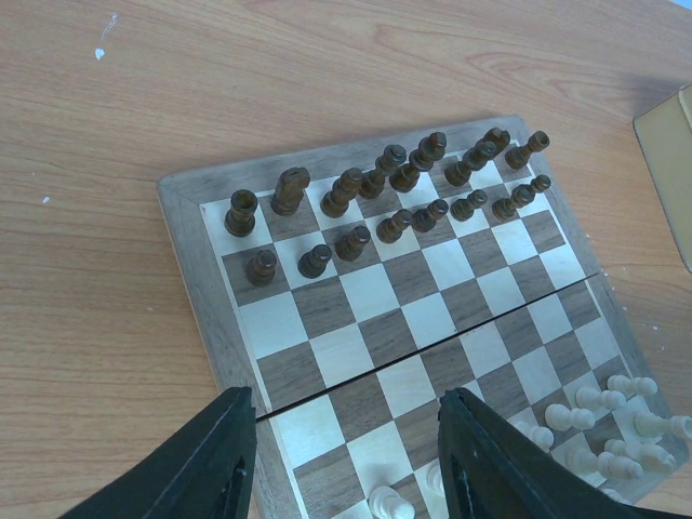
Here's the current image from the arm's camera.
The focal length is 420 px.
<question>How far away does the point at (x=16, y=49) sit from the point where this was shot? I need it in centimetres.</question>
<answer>Its depth is about 25.7 centimetres.</answer>
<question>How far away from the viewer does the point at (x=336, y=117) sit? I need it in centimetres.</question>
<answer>Maybe 31.8 centimetres.</answer>
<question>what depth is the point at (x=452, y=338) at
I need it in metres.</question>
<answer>Close to 0.263 metres.</answer>
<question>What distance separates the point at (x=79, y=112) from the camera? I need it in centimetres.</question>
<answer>Maybe 25.8 centimetres.</answer>
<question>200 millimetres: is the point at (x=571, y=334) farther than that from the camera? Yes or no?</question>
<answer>yes</answer>
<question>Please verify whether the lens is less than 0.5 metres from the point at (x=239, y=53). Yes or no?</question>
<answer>yes</answer>
